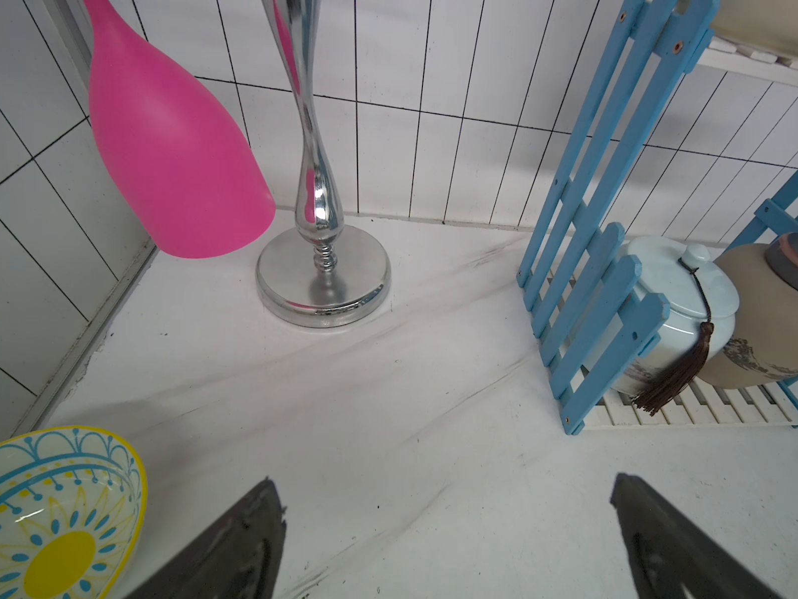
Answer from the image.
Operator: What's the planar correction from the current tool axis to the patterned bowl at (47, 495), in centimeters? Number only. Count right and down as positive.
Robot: (-25.8, 11.8)
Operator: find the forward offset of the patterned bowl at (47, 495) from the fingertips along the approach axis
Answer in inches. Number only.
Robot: 3.2
